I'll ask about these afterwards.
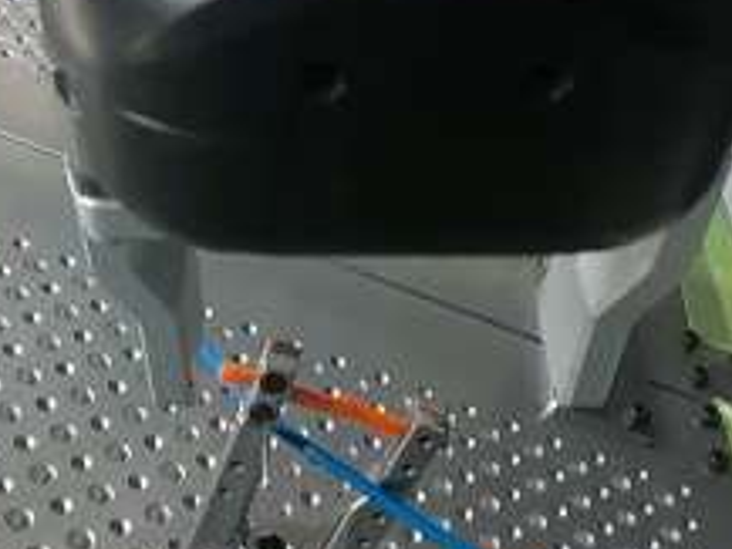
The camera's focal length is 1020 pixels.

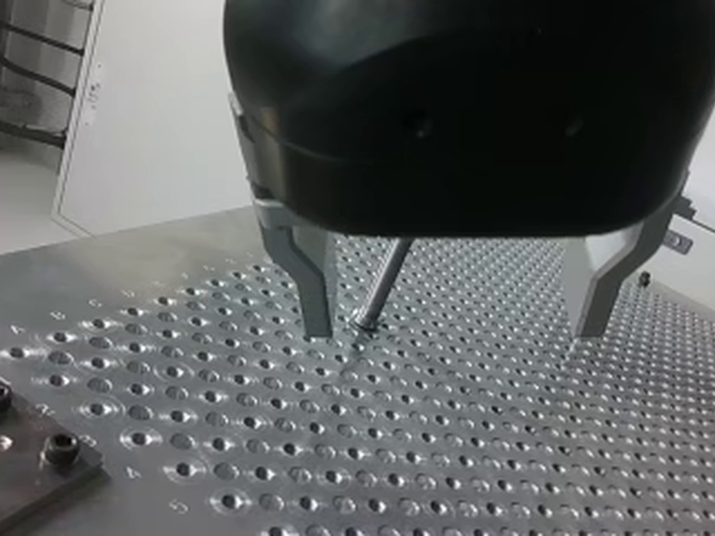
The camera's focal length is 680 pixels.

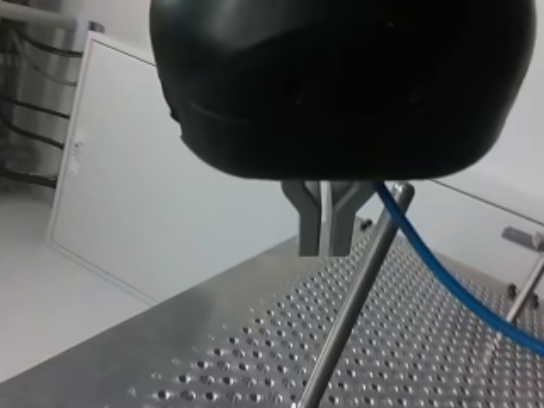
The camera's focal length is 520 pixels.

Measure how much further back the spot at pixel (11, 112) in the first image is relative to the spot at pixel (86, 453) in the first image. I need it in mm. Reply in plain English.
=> 140 mm farther.
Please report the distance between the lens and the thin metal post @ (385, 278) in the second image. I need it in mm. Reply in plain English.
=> The thin metal post @ (385, 278) in the second image sits about 376 mm away.
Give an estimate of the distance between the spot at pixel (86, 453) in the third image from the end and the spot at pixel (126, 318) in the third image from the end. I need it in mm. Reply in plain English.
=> Roughly 74 mm.
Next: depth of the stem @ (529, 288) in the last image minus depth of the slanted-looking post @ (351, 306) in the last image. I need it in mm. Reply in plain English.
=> 256 mm behind.
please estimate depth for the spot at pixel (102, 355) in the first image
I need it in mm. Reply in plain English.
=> About 380 mm.
